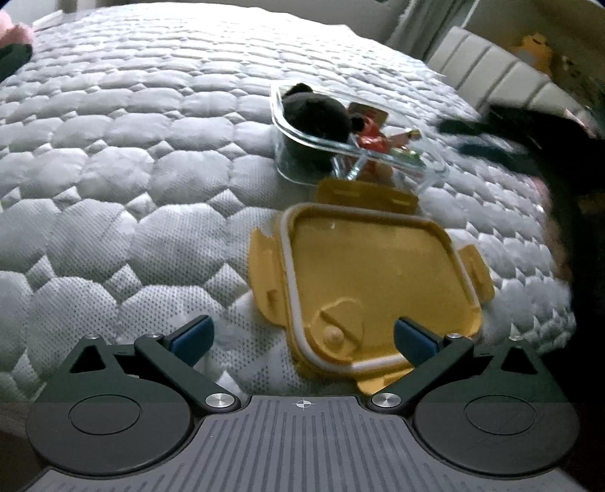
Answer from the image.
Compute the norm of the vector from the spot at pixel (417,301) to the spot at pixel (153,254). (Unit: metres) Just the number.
0.199
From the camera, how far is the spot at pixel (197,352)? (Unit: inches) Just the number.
4.5
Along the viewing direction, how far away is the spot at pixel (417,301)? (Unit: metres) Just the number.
0.211
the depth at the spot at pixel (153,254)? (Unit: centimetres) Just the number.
16.9
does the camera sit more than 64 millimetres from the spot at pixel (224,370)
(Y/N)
Y
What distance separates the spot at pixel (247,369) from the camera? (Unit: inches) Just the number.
5.9
